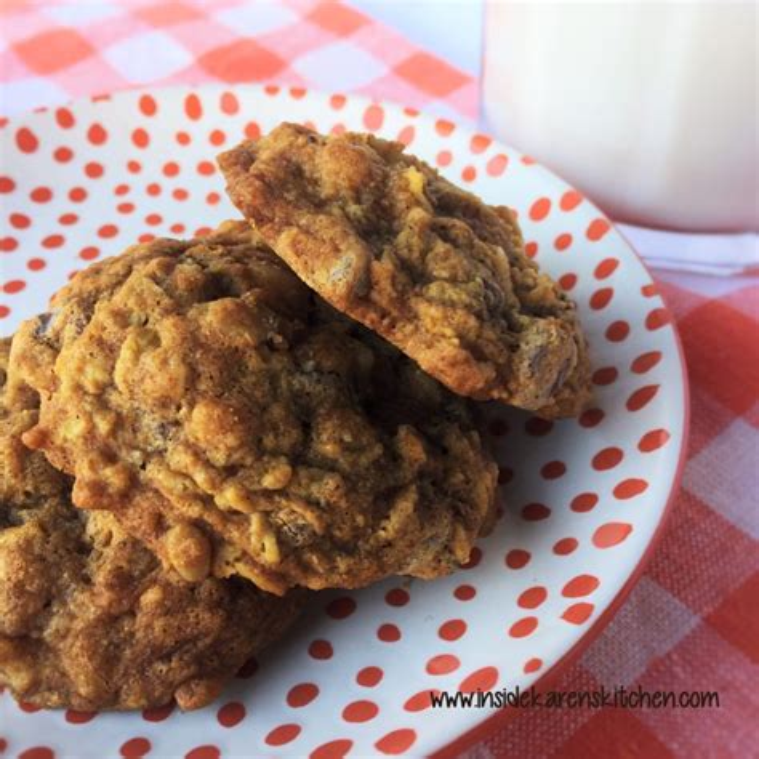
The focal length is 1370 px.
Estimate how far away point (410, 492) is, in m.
0.20
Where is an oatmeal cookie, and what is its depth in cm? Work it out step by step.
Position in the image: (252, 423)
Endpoints: (26, 322), (477, 534)
Size in the image = sqrt((477 - 26)^2 + (534 - 322)^2) = 498 px
Real size ≈ 7.2 cm
Depth = focal length * real size / size in the image = 1370 * 7.2 / 498 = 19.8 cm
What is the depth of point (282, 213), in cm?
19.9
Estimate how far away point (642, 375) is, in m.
0.23
